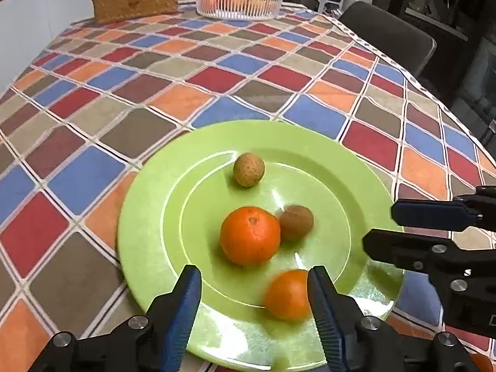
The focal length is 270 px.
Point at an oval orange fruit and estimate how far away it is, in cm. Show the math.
Location: (251, 235)
Endpoints: (219, 236), (280, 236)
Size in the image = 280 - 219 = 61 px
Real size ~ 3.9 cm
Distance from the camera = focal length * real size / size in the image = 270 * 3.9 / 61 = 17.3 cm
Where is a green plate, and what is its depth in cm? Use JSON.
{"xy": [178, 201], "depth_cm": 20.3}
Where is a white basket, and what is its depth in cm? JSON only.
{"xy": [246, 1], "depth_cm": 55.4}
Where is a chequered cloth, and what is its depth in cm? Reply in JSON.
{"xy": [97, 94], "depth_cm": 31.0}
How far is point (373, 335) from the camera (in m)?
0.069
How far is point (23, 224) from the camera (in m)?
0.180
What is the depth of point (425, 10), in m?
1.718
